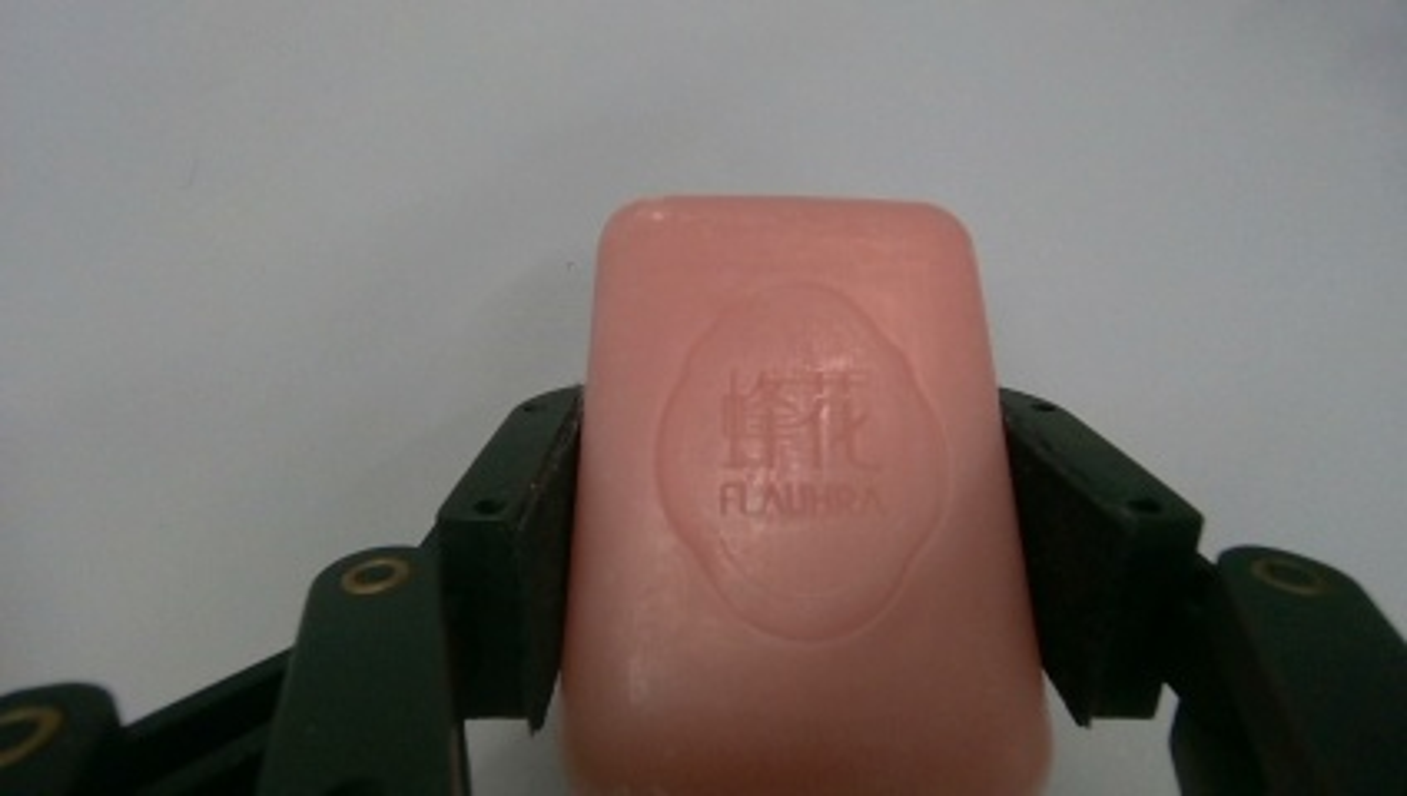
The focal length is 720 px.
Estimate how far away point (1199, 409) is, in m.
0.13
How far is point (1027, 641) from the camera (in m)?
0.08
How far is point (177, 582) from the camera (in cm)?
11.2
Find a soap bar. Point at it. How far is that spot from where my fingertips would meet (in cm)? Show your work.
Where the fingertips would meet: pixel (765, 446), depth ≈ 11.4 cm
Soap bar: pixel (798, 658), depth ≈ 7.3 cm
Forward = object depth - fingertip depth = 7.3 - 11.4 = -4.1 cm
Right of the fingertips ≈ 0.0 cm
Down from the fingertips ≈ 1.9 cm
Straight-line distance = √(forward² + right² + down²) = √((-4.1)² + 0.0² + 1.9²) = 4.5 cm
